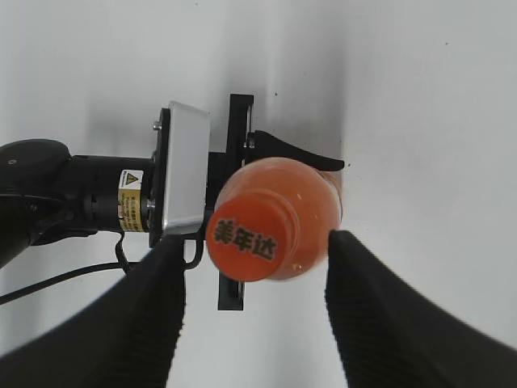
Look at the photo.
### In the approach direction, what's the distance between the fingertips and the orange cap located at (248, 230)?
1.1 centimetres.

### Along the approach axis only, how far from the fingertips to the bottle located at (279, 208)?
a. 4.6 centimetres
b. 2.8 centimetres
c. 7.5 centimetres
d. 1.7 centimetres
d

